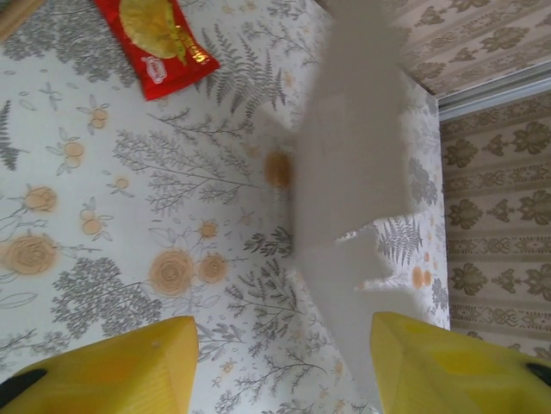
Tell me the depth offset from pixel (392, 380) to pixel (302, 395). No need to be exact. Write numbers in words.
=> Thirty-one centimetres
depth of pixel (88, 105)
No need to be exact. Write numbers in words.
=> Twenty-seven centimetres
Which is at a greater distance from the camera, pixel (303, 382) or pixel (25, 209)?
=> Pixel (303, 382)
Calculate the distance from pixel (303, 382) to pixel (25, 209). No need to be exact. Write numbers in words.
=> Thirty-three centimetres
